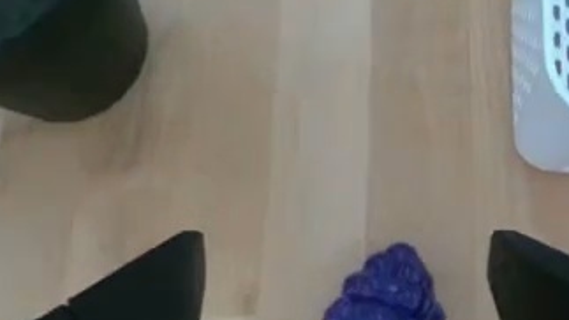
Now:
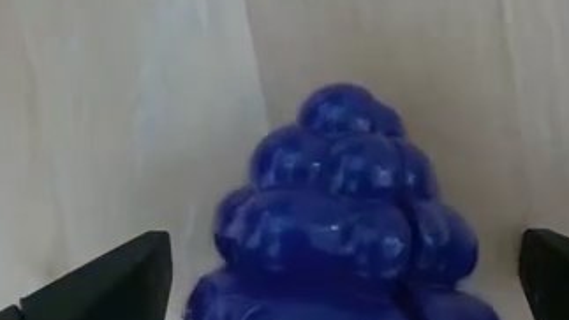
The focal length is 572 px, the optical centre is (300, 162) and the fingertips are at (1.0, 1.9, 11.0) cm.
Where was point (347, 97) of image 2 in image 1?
[405, 247]
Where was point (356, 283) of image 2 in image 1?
[401, 307]
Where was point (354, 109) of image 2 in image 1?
[408, 249]
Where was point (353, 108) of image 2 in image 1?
[407, 248]
